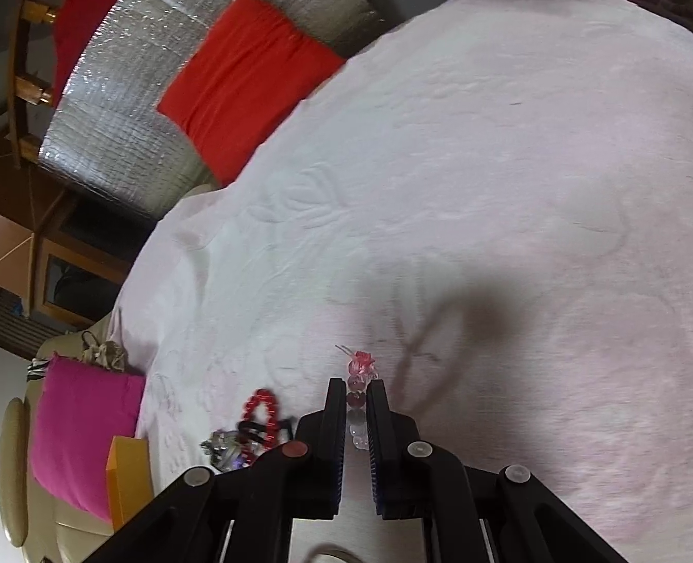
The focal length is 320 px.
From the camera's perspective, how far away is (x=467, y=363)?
0.459 ft

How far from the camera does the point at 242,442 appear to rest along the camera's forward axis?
0.721ft

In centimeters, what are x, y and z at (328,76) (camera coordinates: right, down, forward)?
(-3.9, -42.9, 56.3)

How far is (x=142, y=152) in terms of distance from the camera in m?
0.782

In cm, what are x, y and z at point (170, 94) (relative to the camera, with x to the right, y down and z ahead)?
(-47.4, -51.4, 65.2)

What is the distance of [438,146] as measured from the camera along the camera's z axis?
20.9 centimetres

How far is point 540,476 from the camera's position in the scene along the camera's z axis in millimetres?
94

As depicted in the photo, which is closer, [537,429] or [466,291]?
[537,429]

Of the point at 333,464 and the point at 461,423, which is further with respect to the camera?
the point at 461,423

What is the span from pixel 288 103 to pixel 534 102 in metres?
0.544

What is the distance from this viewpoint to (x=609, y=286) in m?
0.105

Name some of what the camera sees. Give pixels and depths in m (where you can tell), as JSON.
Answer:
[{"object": "white cloth", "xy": [527, 189], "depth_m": 0.151}, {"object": "orange box", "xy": [126, 477], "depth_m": 0.331}, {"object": "magenta cushion", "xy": [83, 431]}, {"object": "pink-and-clear bead bracelet", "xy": [361, 373]}]

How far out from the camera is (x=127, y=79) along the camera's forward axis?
0.587 meters

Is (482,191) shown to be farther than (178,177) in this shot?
No

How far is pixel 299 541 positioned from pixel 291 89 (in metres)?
0.714

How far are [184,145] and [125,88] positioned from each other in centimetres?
28.1

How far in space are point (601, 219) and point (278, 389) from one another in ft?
0.761

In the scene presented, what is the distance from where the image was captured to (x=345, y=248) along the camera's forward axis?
0.228m
